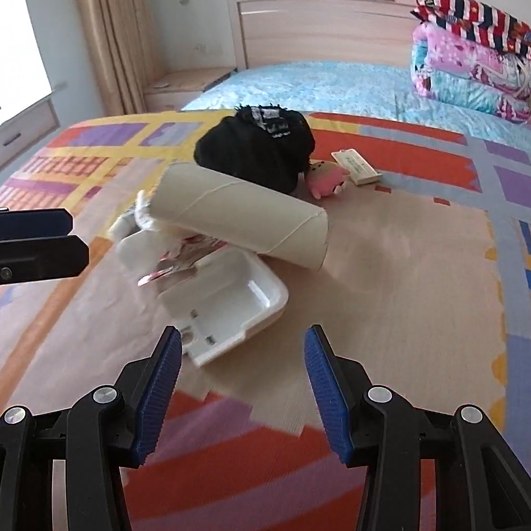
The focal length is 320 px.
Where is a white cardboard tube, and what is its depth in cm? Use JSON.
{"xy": [196, 198], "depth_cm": 16.4}
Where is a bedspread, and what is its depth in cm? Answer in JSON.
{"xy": [471, 277], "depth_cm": 17.1}
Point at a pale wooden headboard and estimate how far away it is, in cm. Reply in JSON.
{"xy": [288, 23], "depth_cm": 143.9}
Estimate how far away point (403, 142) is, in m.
0.284
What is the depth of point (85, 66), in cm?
136.8
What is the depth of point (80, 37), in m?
1.250
